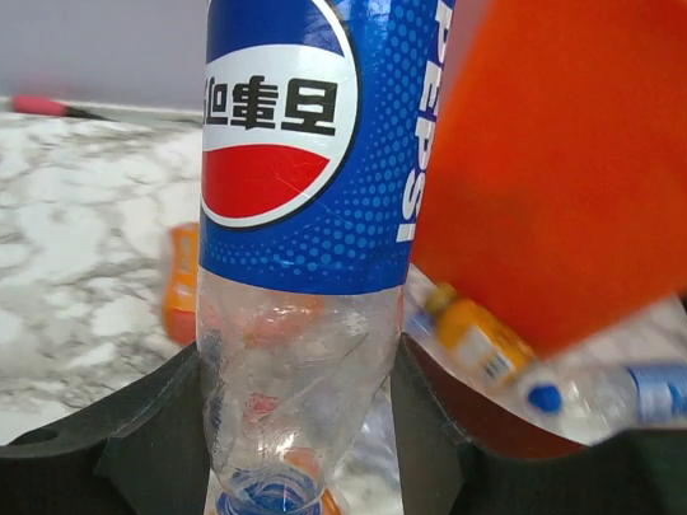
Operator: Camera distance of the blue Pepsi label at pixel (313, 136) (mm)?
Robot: About 101 millimeters
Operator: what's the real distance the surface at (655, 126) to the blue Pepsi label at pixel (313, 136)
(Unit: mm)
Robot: About 297 millimeters
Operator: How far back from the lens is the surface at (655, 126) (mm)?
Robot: About 314 millimeters
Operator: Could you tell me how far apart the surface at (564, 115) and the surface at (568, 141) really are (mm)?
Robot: About 19 millimeters
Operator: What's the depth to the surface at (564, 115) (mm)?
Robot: About 351 millimeters
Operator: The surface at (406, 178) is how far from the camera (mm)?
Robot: About 111 millimeters
